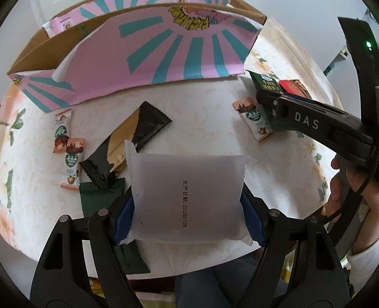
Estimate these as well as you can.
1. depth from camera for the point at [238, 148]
15.1 centimetres.
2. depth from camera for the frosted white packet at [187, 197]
8.8 centimetres.
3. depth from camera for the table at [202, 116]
15.9 centimetres.
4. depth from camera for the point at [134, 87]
16.3 centimetres.
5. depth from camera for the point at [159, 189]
8.7 centimetres.
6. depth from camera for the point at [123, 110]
15.2 centimetres.
